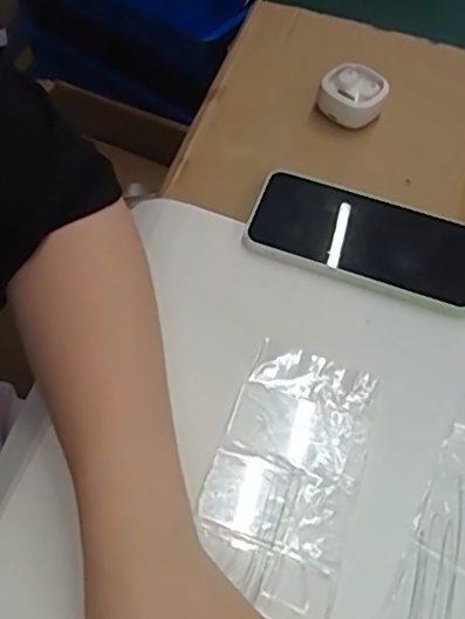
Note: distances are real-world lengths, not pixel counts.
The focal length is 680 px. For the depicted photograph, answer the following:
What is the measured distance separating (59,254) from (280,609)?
21.6cm

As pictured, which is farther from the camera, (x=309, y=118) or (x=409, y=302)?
(x=309, y=118)

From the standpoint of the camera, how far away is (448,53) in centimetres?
60.7

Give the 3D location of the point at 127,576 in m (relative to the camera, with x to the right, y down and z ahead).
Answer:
(-0.048, 0.119, 0.313)

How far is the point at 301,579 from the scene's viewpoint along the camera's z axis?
371mm

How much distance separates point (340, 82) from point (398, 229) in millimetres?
140

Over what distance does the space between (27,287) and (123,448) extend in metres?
0.10

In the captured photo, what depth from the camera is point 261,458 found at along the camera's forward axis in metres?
0.40

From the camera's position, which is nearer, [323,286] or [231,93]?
[323,286]

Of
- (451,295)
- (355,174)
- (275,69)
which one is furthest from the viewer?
(275,69)

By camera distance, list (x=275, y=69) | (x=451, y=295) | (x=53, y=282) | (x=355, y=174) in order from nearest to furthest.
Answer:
(x=53, y=282), (x=451, y=295), (x=355, y=174), (x=275, y=69)

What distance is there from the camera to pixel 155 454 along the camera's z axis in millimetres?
346

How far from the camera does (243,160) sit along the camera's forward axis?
1.684ft

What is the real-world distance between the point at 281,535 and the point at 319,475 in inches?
1.55

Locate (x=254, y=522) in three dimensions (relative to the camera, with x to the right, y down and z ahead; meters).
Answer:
(0.011, 0.115, 0.383)

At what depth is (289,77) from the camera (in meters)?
0.58

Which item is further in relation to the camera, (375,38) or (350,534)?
(375,38)

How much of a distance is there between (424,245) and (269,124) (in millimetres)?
161

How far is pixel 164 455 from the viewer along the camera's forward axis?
1.147ft

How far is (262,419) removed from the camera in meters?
0.41

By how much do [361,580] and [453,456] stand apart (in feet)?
0.30

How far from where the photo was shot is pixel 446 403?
0.43 m

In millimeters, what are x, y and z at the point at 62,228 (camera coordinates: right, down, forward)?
(-93, -44, 360)
